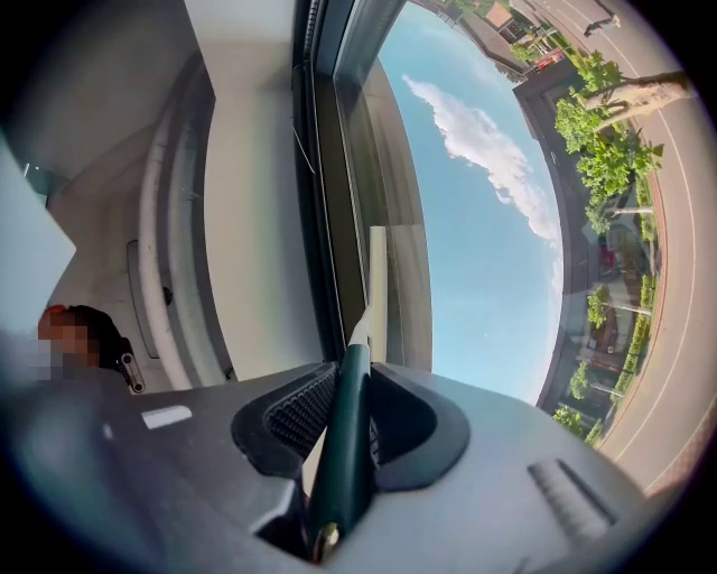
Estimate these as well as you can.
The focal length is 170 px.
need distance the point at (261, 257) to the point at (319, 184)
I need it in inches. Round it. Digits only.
9
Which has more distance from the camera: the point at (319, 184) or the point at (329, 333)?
point at (329, 333)
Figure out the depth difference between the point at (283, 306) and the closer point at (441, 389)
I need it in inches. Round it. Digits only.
13
